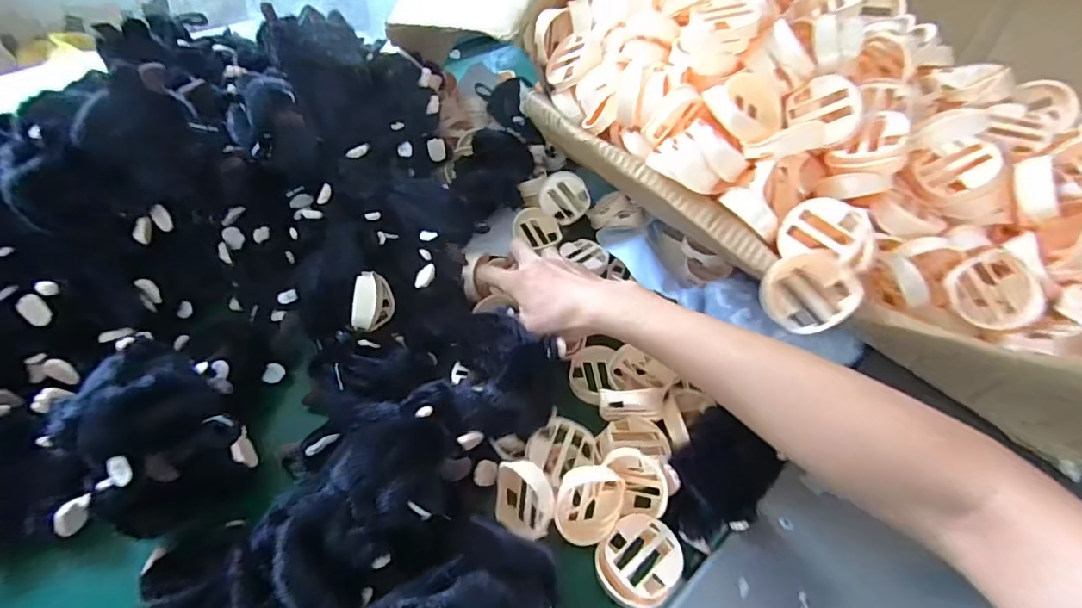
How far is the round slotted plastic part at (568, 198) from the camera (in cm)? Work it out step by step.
Edges: (544, 180), (585, 213)
Real span ~ 6.3 cm
Apparent span = sqrt((585 - 544)**2 + (213 - 180)**2) = 53 px
Focal length ~ 530 px
Distance from the camera = focal length * real span / apparent span = 530 * 6.3 / 53 = 63.0 cm
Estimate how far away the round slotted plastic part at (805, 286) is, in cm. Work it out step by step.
Edges: (759, 292), (864, 292)
Real span ~ 7.6 cm
Apparent span = 864 - 759 = 105 px
Distance from the camera = focal length * real span / apparent span = 530 * 7.6 / 105 = 38.4 cm
